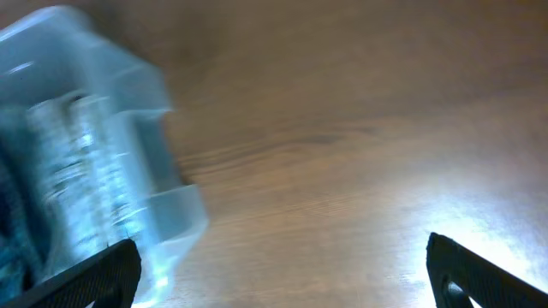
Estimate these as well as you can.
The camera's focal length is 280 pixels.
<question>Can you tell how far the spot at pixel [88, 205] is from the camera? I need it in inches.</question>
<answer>It's 10.8 inches away.</answer>
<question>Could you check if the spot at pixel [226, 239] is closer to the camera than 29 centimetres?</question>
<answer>No</answer>
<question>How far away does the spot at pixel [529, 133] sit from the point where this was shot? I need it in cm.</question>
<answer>The depth is 29.5 centimetres.</answer>
